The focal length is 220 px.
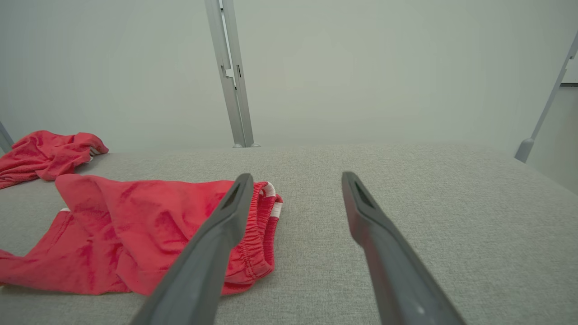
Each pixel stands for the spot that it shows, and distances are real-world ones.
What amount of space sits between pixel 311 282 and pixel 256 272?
0.053m

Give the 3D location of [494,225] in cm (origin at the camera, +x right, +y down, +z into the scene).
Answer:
(23.6, 7.4, 24.6)

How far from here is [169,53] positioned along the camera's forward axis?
67.9cm

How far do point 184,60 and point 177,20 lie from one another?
0.110 m

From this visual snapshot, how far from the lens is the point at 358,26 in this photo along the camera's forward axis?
1.999 ft

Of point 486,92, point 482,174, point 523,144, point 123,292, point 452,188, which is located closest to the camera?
point 123,292

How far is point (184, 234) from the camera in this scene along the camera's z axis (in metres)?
0.194

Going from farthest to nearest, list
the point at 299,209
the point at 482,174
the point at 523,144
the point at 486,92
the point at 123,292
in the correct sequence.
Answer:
the point at 523,144 > the point at 486,92 > the point at 482,174 > the point at 299,209 > the point at 123,292

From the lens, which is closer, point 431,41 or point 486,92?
point 431,41

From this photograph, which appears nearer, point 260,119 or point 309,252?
point 309,252

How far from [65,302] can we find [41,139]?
0.439 meters

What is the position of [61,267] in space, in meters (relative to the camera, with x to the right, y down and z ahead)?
(-0.219, 0.102, 0.202)

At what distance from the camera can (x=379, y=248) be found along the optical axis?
0.226 feet

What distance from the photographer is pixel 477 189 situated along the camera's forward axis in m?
0.306

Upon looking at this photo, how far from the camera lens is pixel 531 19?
0.563m

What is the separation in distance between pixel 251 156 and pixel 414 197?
28.1 cm

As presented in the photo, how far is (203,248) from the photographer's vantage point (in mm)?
69

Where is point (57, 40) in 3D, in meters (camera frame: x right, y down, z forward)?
(-0.750, -0.395, 0.675)

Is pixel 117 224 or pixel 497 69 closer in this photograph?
pixel 117 224

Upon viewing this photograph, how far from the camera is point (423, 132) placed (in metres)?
0.740

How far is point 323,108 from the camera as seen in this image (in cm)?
72.6

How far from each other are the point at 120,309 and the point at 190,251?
0.203 meters

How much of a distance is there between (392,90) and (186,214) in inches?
27.04
